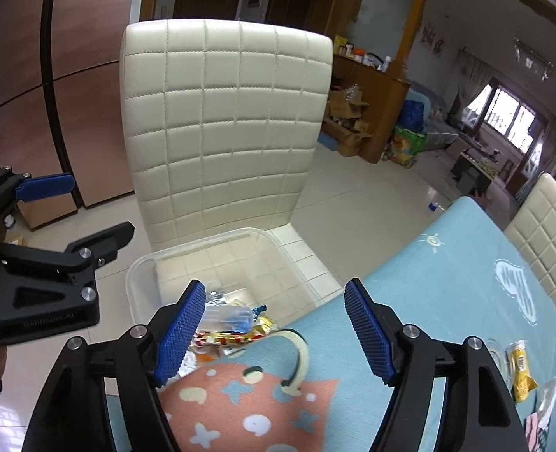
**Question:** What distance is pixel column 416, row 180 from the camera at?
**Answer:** The camera is 2.136 m from pixel column 416, row 180.

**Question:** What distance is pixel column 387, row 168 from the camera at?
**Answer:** The camera is 2.126 m from pixel column 387, row 168.

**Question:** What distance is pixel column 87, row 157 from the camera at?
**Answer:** The camera is 0.919 m from pixel column 87, row 157.

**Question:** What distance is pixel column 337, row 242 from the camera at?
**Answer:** The camera is 1.318 m from pixel column 337, row 242.

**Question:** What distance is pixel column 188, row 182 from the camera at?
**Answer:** The camera is 0.420 m from pixel column 188, row 182.

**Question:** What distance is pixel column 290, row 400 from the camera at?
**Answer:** The camera is 0.132 m from pixel column 290, row 400.

